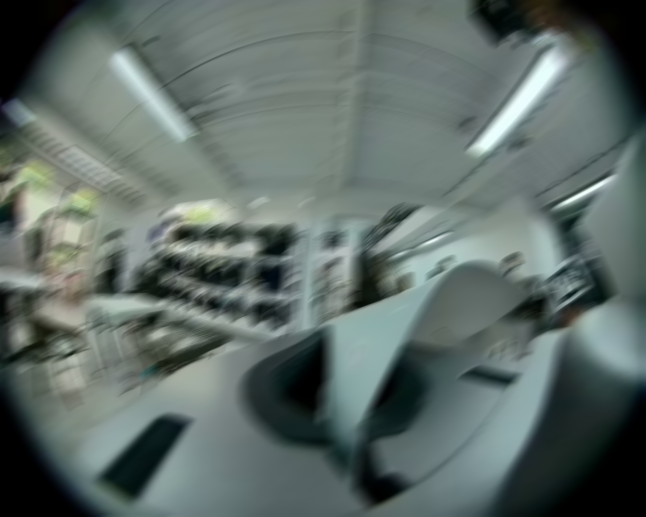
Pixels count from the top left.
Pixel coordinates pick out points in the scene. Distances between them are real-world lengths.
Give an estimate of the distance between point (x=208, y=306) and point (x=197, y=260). 0.61 m.
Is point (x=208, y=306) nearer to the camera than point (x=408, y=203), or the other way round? Point (x=208, y=306).
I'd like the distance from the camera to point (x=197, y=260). 1.63 m.
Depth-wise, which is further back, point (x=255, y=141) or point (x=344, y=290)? Point (x=344, y=290).
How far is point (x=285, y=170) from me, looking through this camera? 2.17 m.
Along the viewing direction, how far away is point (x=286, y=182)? 2.35 m.
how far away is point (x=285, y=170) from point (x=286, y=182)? 0.22 m.
